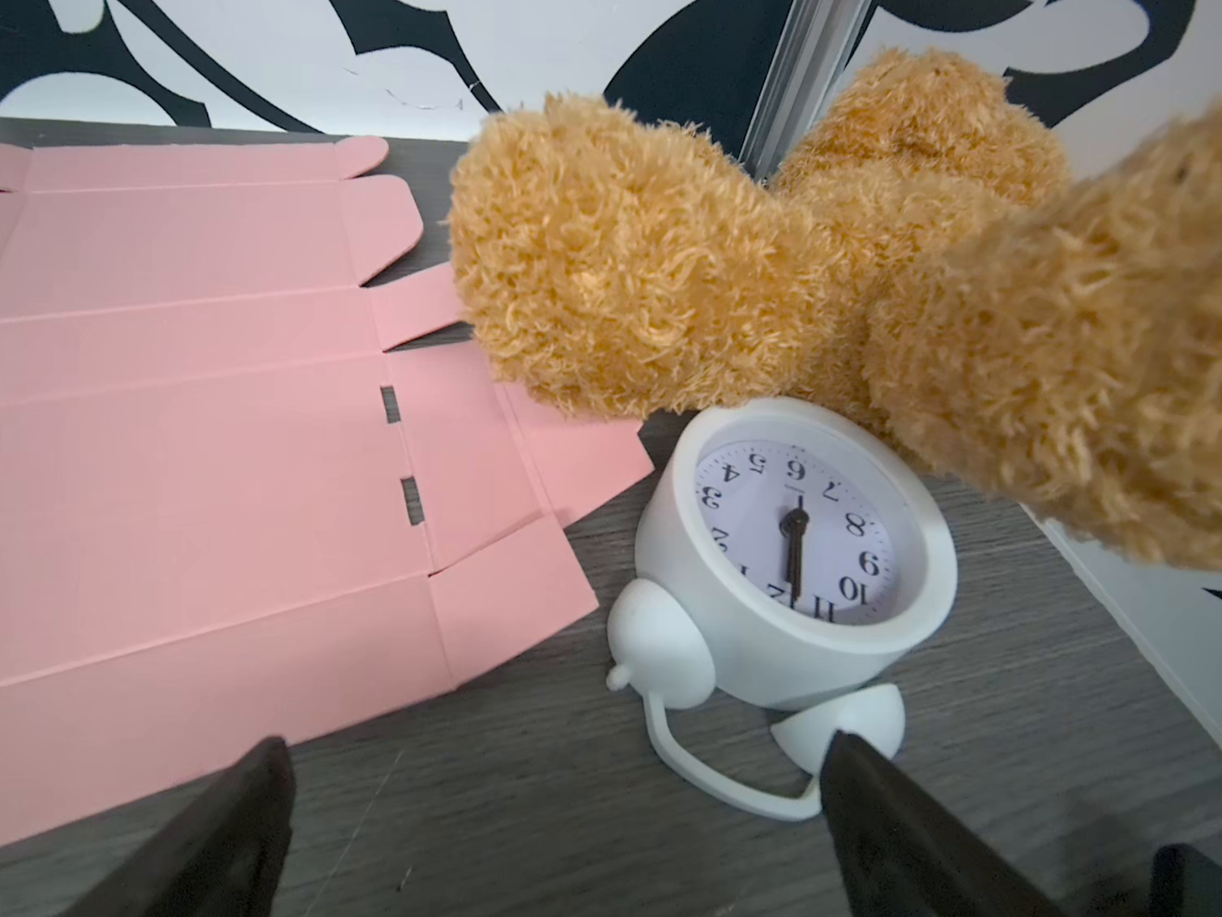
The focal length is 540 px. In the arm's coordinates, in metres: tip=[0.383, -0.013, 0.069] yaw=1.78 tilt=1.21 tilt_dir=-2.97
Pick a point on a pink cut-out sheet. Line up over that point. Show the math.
Pink cut-out sheet: at (157, 579)
Going straight down, the gripper lands at: (535, 830)
Gap right in the image ≈ -0.114 m
Gap up in the image ≈ 0.057 m
Image right, in the arm's axes = (cos(yaw), sin(yaw)) = (cos(1.78), sin(1.78)) = (-0.208, 0.978)
Image up, in the arm's axes = (-sin(yaw), cos(yaw)) = (-0.978, -0.208)
Move = gap right · image right + gap up · image up = -0.114 · (-0.208, 0.978) + 0.057 · (-0.978, -0.208) = (-0.032, -0.123) m
Goal = tip + move = (0.383, -0.013) + (-0.032, -0.123) = (0.351, -0.136) m
Length of the move = √((-0.032)² + (-0.123)²) = 0.127 m
Lined up already (within 0.02 m)? 0.127 ≥ 0.02, so no
